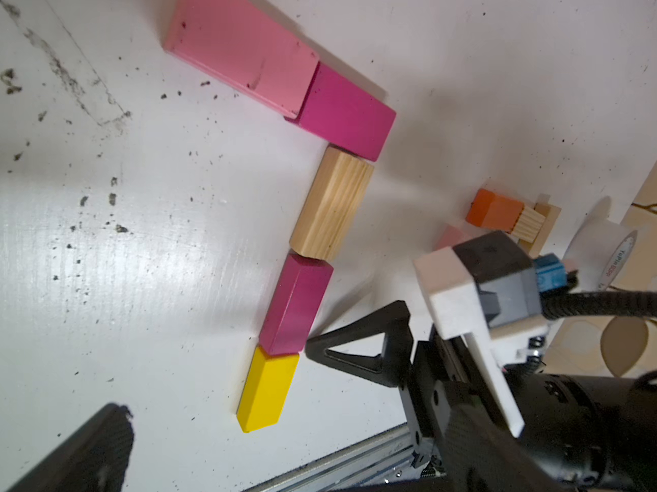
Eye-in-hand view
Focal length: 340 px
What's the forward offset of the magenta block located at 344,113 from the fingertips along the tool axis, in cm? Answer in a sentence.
Measured along the approach axis, the fingertips are short of the magenta block located at 344,113 by 11.7 cm.
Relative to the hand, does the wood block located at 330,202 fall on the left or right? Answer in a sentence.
Relative to my fingers, the wood block located at 330,202 is on my right.
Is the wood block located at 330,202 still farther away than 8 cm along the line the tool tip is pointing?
Yep
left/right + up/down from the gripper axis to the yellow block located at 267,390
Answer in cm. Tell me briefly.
Shift 1.6 cm to the left and 10.6 cm down.
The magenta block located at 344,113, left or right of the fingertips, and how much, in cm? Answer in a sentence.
To line the gripper up with the magenta block located at 344,113, it needs to move 2.7 cm to the right.
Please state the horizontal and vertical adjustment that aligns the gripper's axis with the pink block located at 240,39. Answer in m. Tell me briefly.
Move 0.020 m to the left and 0.090 m up.
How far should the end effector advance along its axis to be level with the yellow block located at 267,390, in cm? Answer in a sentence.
The approach-axis offset between the TCP and the yellow block located at 267,390 is 9.7 cm.
